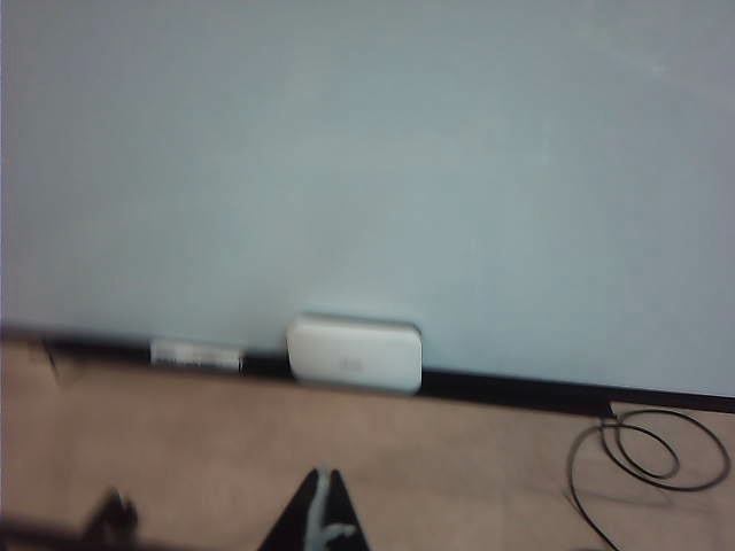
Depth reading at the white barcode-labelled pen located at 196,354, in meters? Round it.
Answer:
0.55
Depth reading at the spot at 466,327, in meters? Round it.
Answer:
0.47
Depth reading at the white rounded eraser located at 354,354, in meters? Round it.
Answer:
0.48
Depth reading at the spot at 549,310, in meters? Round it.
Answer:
0.45
